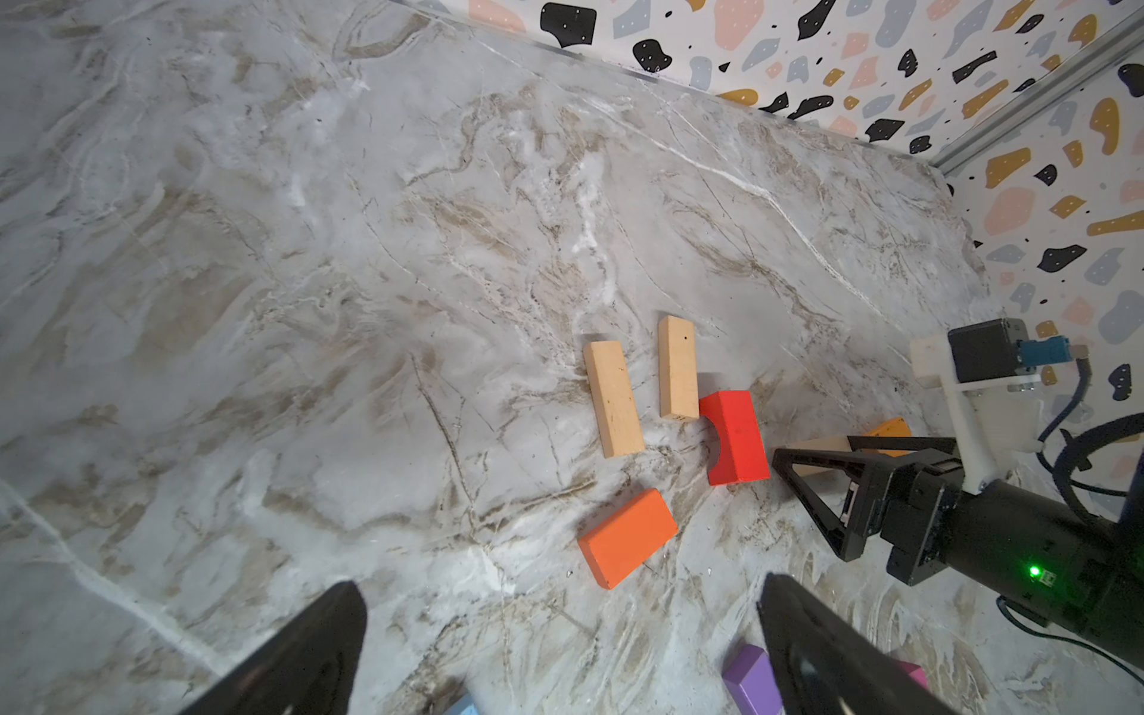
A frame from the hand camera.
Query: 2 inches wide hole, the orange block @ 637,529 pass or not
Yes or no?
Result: yes
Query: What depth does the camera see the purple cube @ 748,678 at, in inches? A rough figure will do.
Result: about 10 inches
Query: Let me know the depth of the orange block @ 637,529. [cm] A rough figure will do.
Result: about 25 centimetres
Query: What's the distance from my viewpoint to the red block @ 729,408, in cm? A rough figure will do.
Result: about 29 centimetres
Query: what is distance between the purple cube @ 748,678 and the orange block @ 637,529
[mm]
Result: about 108 millimetres
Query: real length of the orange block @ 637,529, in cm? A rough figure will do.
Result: about 6 centimetres
